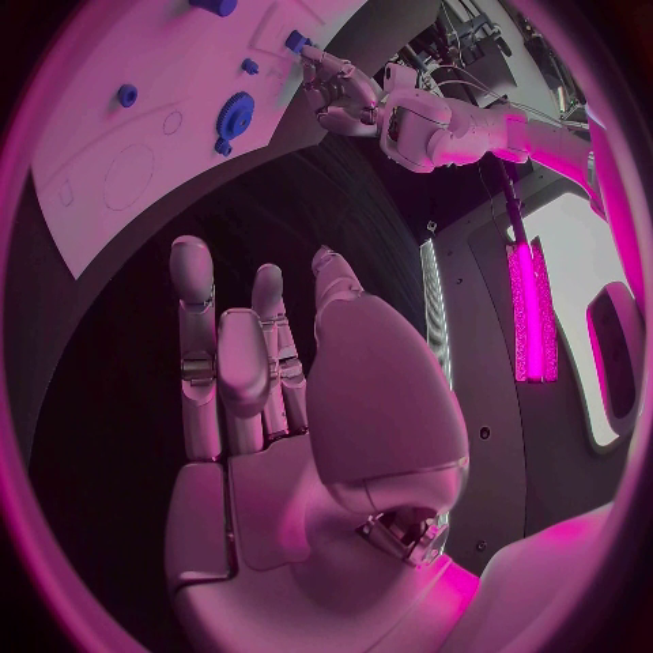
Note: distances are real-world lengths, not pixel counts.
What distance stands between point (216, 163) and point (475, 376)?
2056 millimetres

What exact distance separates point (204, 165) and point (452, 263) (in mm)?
2802

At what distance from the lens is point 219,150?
19.5cm

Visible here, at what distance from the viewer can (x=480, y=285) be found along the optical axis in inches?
64.79

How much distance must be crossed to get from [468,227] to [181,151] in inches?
129.22

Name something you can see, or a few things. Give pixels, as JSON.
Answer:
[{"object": "disc", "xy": [234, 110]}, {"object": "board", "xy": [97, 178]}]

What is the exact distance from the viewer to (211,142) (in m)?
0.179

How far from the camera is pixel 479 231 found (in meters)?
1.926

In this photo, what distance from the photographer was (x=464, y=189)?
211.0 centimetres

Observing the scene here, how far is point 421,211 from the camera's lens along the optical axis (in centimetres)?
246.8

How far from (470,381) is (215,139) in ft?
6.732

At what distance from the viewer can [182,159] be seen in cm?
15.7

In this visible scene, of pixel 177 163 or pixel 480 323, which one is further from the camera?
pixel 480 323

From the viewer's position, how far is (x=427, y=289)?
2.260 m

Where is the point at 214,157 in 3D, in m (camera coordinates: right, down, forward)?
(-0.166, -0.209, 0.209)

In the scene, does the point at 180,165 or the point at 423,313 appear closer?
the point at 180,165

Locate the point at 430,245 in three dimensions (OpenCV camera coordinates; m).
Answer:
(1.787, -1.045, 2.575)
